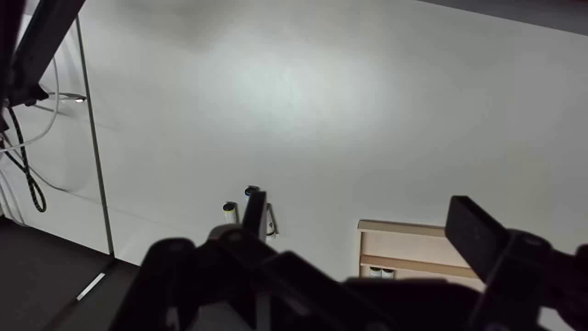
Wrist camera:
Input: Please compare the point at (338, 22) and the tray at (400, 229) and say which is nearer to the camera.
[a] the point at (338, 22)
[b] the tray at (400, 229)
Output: a
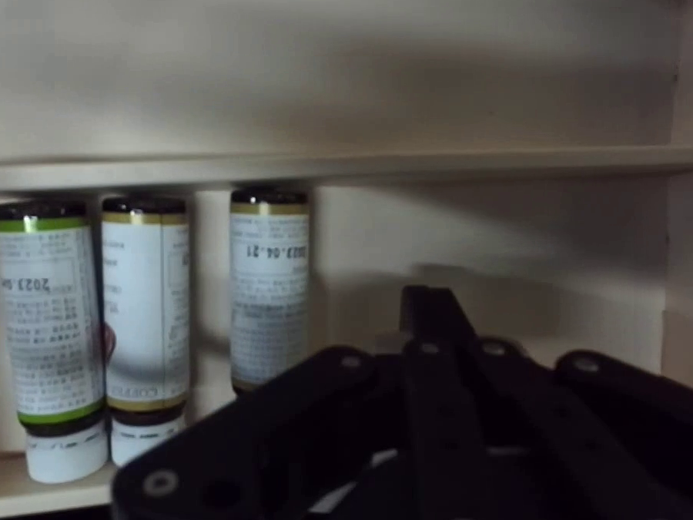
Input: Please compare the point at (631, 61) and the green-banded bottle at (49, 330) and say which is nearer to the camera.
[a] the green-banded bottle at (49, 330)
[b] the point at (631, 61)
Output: a
